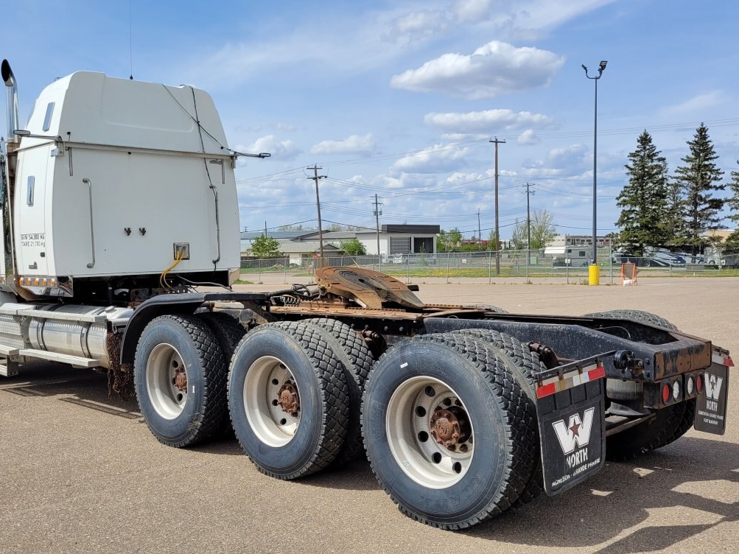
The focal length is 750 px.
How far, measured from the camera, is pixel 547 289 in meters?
32.1

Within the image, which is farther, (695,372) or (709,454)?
(709,454)

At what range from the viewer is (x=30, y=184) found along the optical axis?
7.83 meters

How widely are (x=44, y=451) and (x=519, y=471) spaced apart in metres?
4.00

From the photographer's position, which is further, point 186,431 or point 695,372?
point 186,431

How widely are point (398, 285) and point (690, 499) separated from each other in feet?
8.81

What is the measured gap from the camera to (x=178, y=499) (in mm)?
4752

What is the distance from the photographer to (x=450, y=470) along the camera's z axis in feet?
14.6

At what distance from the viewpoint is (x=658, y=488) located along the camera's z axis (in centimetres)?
507

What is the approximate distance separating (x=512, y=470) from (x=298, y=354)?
1702 mm

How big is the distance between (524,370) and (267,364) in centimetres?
206

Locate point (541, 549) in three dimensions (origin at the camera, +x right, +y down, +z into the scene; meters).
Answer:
(0.90, 1.44, 4.00)

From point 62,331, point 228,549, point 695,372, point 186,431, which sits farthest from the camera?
point 62,331

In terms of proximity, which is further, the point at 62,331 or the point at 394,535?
the point at 62,331

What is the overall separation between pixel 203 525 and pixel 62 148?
4.79m

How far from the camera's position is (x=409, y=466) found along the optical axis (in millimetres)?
4489

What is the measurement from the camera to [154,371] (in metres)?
6.35

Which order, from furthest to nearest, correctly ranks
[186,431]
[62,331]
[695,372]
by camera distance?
1. [62,331]
2. [186,431]
3. [695,372]

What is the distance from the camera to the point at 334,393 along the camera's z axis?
491 centimetres

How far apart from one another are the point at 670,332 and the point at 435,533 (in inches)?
85.0

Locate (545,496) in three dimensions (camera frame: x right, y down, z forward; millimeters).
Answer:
(1135, 1420, 4917)

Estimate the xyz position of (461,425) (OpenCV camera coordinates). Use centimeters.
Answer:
(53, 87, 440)

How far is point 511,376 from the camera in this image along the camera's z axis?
4.05 meters
